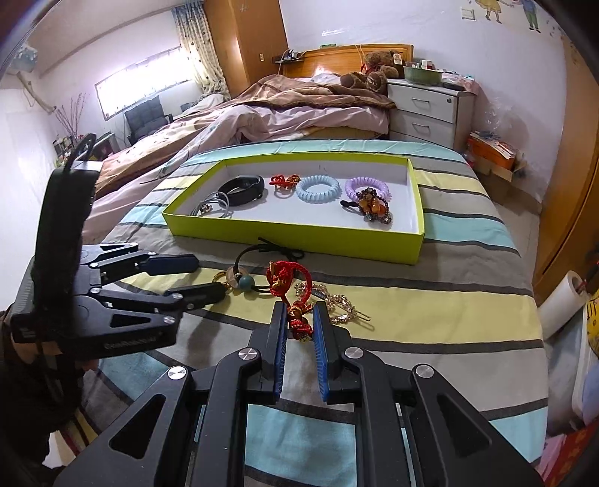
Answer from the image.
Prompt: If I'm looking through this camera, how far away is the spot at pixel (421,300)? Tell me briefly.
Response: Close to 15cm.

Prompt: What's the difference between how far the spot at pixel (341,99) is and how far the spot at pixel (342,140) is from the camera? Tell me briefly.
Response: by 57cm

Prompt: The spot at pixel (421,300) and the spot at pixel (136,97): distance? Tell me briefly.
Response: Straight line: 320cm.

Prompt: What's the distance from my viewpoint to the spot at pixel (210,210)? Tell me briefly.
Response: The spot at pixel (210,210) sits about 28cm away.

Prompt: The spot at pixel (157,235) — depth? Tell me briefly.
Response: Around 27cm.

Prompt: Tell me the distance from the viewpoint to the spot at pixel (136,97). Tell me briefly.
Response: It's 177cm away.

